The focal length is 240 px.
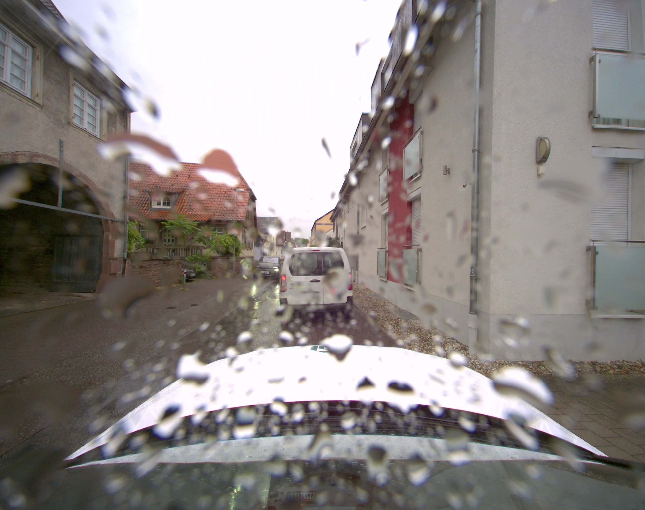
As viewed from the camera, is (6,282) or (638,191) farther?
(6,282)

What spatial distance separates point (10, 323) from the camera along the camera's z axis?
16.5ft

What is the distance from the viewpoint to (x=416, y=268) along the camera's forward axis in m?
6.55

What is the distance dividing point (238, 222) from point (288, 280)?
593 inches

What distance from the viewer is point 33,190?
8.17 metres

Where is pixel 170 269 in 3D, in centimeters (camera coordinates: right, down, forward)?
(-737, 72, 1135)

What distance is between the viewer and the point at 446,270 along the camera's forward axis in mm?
4825

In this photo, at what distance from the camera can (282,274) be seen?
18.3ft

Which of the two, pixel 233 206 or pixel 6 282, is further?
pixel 233 206

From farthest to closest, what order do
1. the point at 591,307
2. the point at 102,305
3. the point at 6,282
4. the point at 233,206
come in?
the point at 233,206 → the point at 6,282 → the point at 102,305 → the point at 591,307

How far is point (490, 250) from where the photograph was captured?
3709mm

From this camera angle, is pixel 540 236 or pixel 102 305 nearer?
pixel 540 236

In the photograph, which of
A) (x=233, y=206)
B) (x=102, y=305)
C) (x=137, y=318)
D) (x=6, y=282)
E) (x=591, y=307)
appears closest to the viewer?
(x=591, y=307)

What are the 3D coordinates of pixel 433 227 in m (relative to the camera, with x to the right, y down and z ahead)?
(2.36, -0.56, 5.34)

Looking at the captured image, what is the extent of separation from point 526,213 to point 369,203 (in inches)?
316

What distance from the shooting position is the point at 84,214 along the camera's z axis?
24.0 ft

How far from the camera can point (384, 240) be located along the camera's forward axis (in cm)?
948

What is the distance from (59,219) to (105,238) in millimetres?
1568

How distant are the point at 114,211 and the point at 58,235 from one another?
5.94 feet

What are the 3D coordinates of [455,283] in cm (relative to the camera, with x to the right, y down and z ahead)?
(239, 55, 450)

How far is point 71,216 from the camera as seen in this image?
26.7 feet

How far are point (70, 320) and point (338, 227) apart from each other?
71.3ft

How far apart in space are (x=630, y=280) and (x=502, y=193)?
2.56 m
